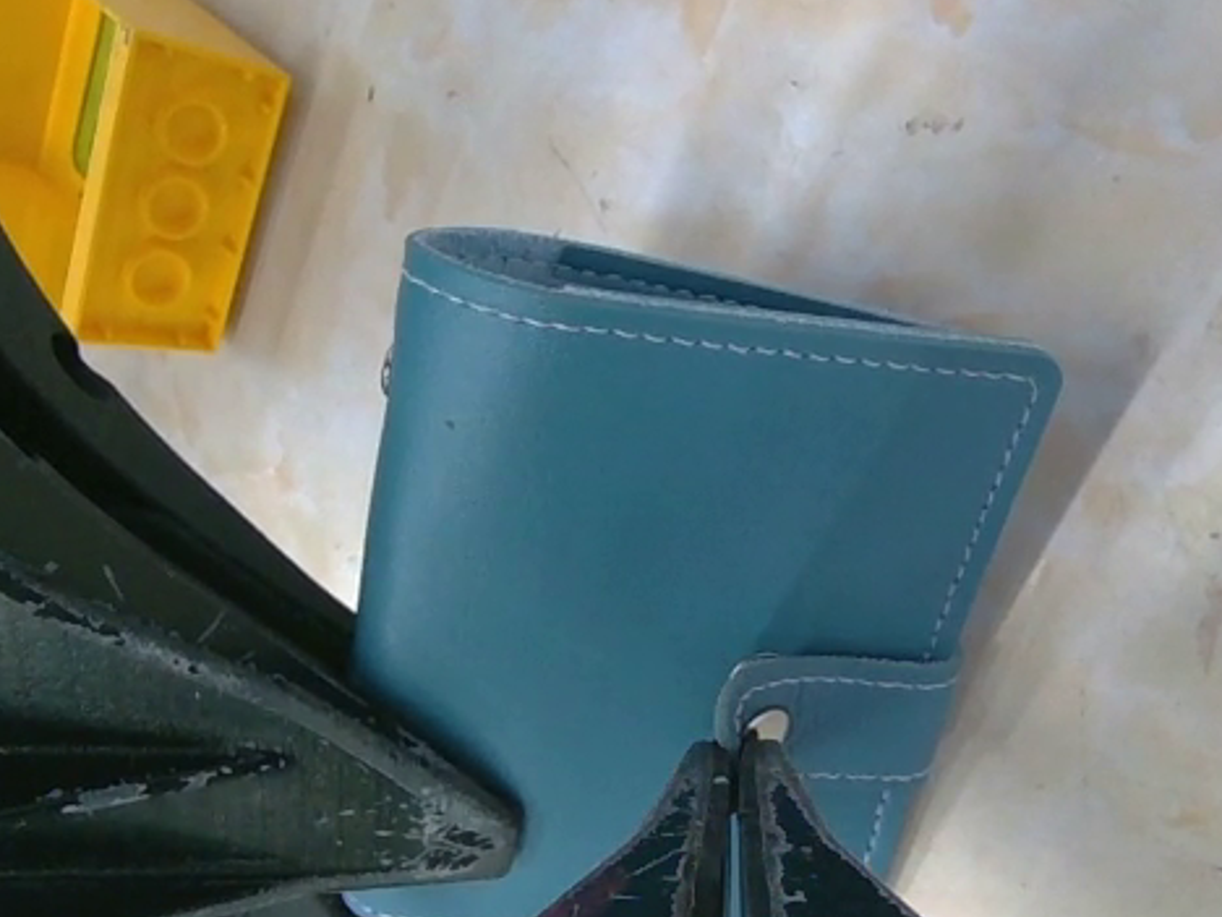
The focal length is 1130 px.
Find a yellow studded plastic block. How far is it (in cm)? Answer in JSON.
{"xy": [110, 92], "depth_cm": 21.0}
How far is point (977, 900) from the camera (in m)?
0.171
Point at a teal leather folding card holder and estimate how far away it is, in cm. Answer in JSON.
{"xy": [701, 463], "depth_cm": 12.9}
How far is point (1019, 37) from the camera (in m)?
0.154
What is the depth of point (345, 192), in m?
0.231
